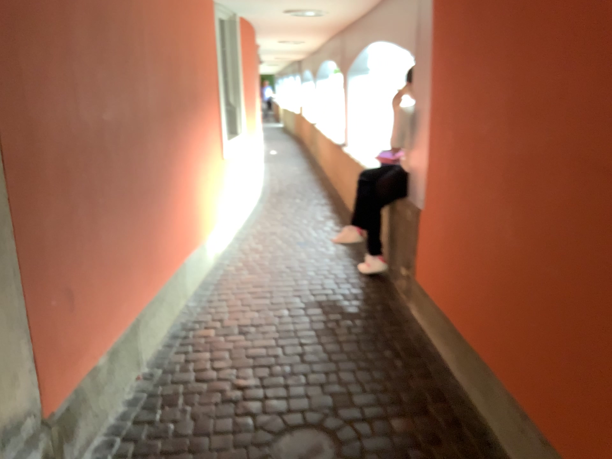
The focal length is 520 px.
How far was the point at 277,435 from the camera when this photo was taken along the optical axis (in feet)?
6.84

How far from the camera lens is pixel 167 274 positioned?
9.47ft

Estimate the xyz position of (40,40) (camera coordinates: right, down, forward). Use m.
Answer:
(-0.82, -0.59, 1.62)

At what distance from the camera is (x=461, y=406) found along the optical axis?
224 centimetres

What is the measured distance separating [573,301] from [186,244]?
7.52ft

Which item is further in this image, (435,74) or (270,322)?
(270,322)

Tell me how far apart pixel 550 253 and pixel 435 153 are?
128cm

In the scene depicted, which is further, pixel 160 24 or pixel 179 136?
pixel 179 136

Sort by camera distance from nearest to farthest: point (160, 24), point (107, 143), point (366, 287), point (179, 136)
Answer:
point (107, 143) < point (160, 24) < point (179, 136) < point (366, 287)

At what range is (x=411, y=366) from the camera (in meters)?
2.57

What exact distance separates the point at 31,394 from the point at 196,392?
89 centimetres

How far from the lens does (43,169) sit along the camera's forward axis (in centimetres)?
165

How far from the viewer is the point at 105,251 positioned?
2102 millimetres

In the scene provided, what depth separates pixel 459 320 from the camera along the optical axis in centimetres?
249

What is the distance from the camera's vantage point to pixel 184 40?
3088 mm

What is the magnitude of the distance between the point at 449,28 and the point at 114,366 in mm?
2200

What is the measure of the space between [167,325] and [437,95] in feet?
6.30

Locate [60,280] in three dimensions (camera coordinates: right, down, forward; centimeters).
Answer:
(-82, 17, 176)

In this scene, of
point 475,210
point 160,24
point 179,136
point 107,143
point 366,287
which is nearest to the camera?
point 107,143

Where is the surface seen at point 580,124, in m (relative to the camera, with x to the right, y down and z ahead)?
(0.80, -0.30, 1.48)

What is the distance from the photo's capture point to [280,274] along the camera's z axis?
3867 millimetres

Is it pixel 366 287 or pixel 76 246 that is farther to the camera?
pixel 366 287

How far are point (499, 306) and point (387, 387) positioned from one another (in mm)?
673
